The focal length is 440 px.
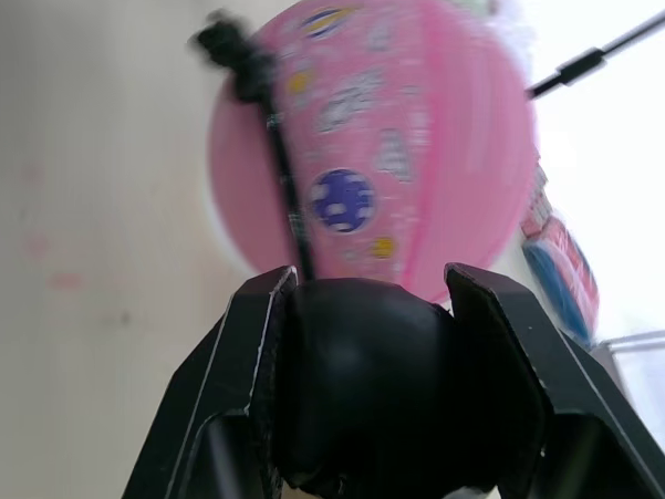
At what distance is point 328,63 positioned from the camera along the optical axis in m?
0.191

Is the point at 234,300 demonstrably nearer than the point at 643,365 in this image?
Yes

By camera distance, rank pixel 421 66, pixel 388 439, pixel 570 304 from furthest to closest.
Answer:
1. pixel 570 304
2. pixel 421 66
3. pixel 388 439

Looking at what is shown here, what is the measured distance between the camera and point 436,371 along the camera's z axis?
0.072 m

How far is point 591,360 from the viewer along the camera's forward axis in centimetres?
6.2

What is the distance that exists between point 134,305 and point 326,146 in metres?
0.131

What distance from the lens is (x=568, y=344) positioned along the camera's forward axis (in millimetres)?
64

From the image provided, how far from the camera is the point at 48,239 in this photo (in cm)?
20.6

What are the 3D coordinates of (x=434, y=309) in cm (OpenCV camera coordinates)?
(2.1, 1.2, 8.7)

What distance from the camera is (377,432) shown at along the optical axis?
0.066 meters

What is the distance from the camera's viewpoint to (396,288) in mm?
90

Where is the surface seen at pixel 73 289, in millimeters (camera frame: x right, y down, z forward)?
(-126, 19, 206)

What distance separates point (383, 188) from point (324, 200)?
26mm

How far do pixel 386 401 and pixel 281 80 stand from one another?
16.3 cm

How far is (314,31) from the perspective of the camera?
0.195 m

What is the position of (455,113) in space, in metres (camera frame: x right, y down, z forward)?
(0.051, -0.057, 0.178)

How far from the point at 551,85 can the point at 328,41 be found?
1.670 feet

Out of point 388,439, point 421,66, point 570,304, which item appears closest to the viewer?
point 388,439

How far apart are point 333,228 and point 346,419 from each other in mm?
127

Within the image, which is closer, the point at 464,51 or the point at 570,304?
the point at 464,51

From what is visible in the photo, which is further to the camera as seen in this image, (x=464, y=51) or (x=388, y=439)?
(x=464, y=51)

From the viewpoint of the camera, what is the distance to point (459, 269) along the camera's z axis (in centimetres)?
9.0
